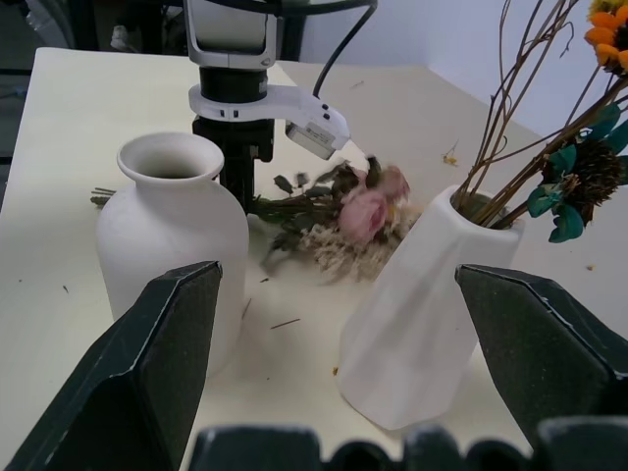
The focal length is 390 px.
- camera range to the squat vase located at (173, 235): 17.5 centimeters.
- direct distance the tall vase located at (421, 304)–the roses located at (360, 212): 15.4 centimeters.
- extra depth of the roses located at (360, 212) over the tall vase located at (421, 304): 14.4 centimeters.
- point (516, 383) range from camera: 7.8 centimeters.
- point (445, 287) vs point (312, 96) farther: Point (312, 96).
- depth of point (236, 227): 20.1 centimeters.
